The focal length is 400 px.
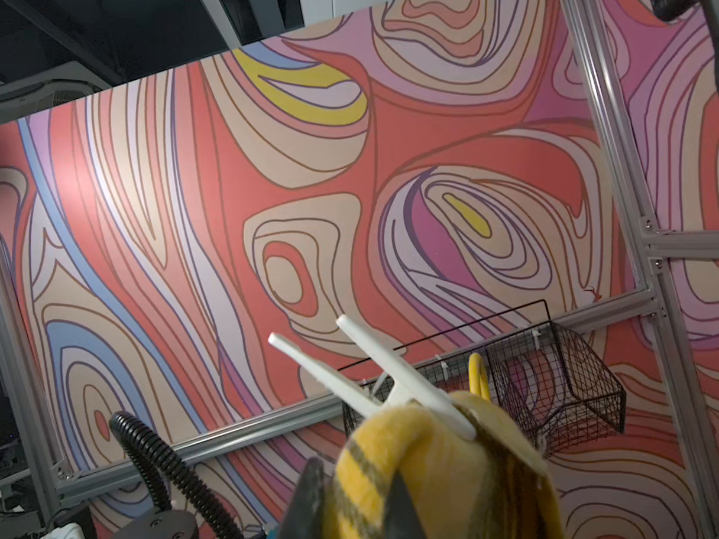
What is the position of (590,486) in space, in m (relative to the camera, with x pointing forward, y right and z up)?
(0.694, 0.393, -0.344)

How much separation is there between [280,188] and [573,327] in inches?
20.73

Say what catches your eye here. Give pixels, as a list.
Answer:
- white clothespin (410, 379)

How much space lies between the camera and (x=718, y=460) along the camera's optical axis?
2.188 ft

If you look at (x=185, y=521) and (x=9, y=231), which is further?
(x=9, y=231)

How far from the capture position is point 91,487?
638 millimetres

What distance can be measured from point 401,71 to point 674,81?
1.275 ft

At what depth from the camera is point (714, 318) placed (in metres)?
0.598

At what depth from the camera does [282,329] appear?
0.660m

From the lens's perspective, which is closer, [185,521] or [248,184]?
[185,521]

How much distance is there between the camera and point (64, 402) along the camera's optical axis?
0.652m

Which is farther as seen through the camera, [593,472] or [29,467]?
[593,472]

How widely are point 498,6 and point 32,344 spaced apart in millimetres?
929

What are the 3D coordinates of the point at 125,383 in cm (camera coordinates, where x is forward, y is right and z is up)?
(65.4, -38.4, -17.3)

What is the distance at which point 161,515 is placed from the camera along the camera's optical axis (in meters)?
0.278

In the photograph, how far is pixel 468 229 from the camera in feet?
2.178

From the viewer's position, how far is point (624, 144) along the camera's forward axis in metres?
0.638

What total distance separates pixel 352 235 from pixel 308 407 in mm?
266
